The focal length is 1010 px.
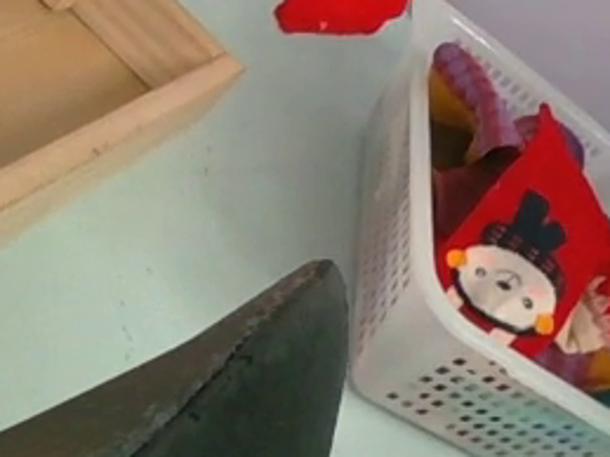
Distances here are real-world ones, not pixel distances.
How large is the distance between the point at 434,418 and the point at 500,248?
0.103 metres

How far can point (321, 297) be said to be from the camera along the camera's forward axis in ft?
0.459

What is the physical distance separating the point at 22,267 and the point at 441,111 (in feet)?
0.868

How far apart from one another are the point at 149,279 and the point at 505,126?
214mm

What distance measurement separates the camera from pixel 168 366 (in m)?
0.113

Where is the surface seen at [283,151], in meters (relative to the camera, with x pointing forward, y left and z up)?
(0.696, 0.011, 0.051)

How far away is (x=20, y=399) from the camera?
0.464m

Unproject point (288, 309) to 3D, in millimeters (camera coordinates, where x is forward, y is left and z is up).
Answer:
(127, 1, -10)

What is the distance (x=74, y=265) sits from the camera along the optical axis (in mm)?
527

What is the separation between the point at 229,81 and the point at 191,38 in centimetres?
3.3

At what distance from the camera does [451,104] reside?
63.6 centimetres

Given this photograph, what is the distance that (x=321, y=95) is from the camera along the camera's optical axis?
0.778 metres

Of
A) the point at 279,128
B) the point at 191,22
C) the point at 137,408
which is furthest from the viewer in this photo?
the point at 279,128

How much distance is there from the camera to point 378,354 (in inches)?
22.07

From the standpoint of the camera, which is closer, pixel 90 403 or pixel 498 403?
pixel 90 403

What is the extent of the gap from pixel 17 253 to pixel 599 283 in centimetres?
31.0

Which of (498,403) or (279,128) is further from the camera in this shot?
(279,128)

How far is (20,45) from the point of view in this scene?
0.590 meters

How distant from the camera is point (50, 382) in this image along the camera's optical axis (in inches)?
18.83

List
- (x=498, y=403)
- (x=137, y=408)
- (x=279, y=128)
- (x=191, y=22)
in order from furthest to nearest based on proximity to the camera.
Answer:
(x=279, y=128) → (x=191, y=22) → (x=498, y=403) → (x=137, y=408)

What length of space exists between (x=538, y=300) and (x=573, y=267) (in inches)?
1.39

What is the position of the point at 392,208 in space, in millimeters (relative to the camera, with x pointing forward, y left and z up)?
(611, -53, 12)
